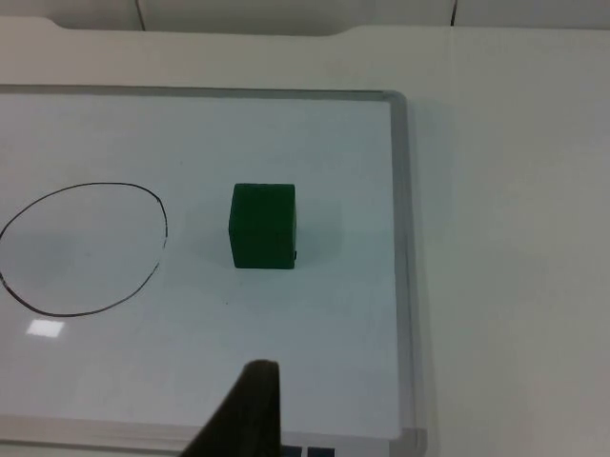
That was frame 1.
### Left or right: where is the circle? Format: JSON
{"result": "left"}

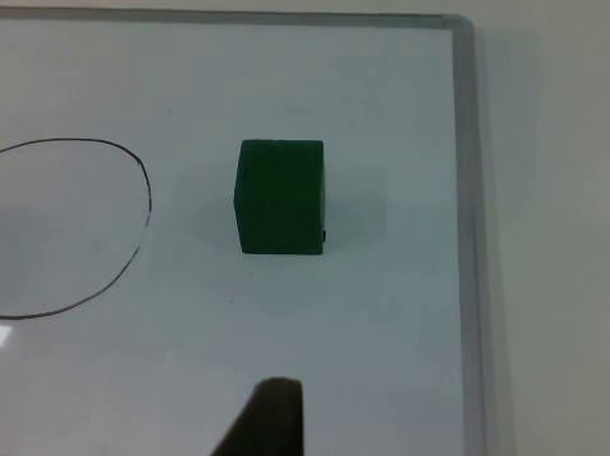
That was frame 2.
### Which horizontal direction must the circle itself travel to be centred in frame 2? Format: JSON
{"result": "right"}

